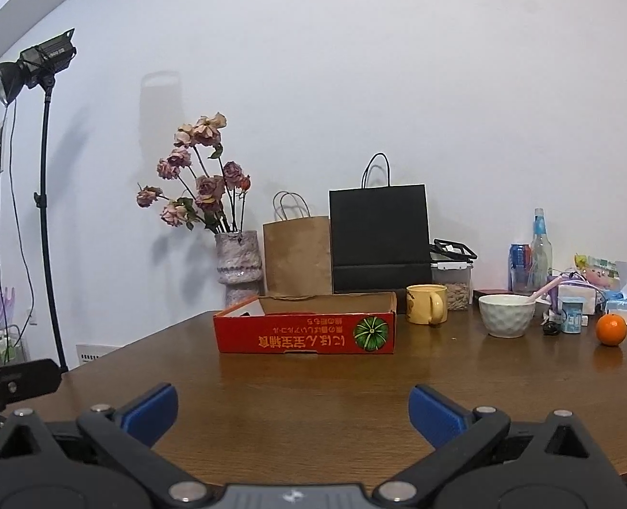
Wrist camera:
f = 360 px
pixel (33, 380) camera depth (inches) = 5.1
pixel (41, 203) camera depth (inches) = 34.8
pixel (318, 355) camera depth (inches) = 23.1
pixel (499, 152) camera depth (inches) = 35.3
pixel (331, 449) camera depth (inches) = 11.9
